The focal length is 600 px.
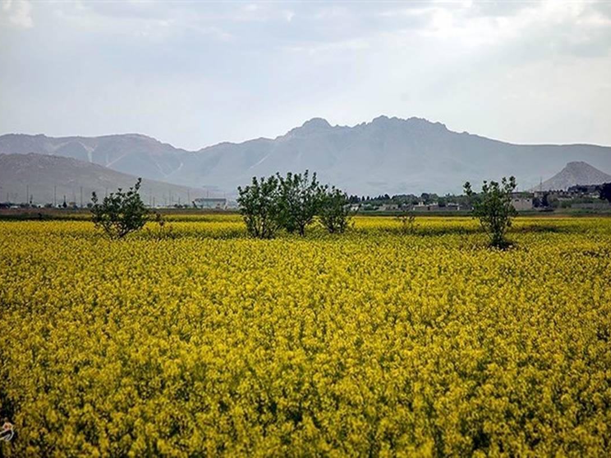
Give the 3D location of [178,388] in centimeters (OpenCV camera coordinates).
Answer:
(-258, 325, 1216)

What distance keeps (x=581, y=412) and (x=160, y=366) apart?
8.70m

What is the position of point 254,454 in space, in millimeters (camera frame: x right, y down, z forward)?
(-832, 3685, 9725)

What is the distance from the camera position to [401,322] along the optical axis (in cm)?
1715

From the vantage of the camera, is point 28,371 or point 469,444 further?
point 28,371

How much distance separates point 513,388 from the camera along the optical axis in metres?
11.9

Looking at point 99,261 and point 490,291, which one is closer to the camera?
point 490,291

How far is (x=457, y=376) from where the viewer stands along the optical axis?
496 inches

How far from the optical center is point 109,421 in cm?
1087

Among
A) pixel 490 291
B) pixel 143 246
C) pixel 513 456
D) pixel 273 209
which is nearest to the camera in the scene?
pixel 513 456

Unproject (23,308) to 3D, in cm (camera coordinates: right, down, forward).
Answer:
(-893, 251, 1897)

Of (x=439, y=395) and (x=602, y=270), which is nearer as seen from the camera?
(x=439, y=395)

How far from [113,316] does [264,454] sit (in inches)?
380

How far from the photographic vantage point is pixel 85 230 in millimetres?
52485

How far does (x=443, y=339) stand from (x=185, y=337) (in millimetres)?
6814

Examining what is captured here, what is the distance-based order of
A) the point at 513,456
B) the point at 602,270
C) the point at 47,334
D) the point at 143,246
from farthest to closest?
the point at 143,246 > the point at 602,270 > the point at 47,334 > the point at 513,456

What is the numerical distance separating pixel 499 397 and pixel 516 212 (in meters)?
33.4

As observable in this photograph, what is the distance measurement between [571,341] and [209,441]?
978cm

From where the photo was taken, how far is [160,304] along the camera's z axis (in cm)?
1916

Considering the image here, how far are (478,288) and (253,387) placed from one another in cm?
1265

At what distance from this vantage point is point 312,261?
29498mm

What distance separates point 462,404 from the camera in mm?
11205

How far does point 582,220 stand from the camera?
227ft
